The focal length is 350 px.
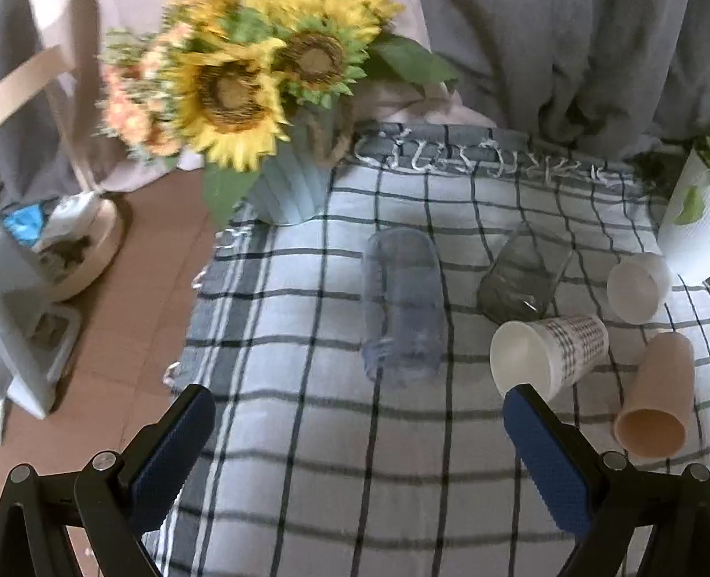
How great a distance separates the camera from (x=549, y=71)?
321mm

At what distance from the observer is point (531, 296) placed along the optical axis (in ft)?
0.872

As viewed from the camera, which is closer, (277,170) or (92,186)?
(277,170)

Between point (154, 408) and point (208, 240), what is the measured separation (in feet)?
0.691

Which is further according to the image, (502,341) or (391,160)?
(391,160)

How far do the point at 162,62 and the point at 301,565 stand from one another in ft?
1.211

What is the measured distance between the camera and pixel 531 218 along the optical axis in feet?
1.277

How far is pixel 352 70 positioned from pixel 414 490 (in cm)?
30.3

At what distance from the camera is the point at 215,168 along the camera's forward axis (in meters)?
0.255

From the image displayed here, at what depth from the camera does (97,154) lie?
442 millimetres

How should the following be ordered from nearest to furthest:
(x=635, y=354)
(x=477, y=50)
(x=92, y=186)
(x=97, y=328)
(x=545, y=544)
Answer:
(x=545, y=544) → (x=635, y=354) → (x=97, y=328) → (x=477, y=50) → (x=92, y=186)

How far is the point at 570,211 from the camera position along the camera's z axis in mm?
396

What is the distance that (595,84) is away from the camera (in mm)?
315

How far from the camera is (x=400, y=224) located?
1.279 feet

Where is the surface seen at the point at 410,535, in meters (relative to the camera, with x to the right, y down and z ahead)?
(0.040, 0.182, 0.211)

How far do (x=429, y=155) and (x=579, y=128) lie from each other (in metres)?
0.235

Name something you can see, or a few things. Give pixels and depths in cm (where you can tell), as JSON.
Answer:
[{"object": "clear bluish cup", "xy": [402, 312]}, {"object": "pink cup", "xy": [656, 397]}, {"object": "checked cloth", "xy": [340, 471], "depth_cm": 24.4}, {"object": "white potted plant", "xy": [707, 225]}, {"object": "checked paper cup", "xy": [550, 354], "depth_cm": 21.3}, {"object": "sunflower vase", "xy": [289, 184], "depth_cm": 34.4}]

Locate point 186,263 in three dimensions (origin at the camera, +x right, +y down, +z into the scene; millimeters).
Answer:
(-198, -29, 381)
